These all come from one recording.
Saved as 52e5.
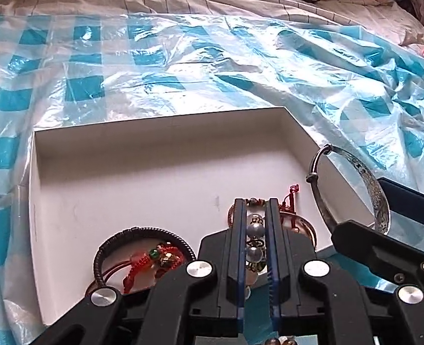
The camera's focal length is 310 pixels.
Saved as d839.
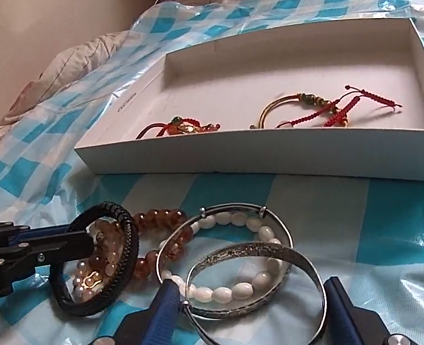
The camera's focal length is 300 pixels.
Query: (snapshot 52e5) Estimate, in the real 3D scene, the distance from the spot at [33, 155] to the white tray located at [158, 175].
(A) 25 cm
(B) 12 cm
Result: B
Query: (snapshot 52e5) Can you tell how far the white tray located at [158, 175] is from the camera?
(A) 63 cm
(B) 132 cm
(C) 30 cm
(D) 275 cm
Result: C
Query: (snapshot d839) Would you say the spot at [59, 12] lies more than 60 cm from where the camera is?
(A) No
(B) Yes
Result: B
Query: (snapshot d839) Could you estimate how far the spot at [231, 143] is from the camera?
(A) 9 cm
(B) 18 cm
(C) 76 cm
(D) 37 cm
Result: B
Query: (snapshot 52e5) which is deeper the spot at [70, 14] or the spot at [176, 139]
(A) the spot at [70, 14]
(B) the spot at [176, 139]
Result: A
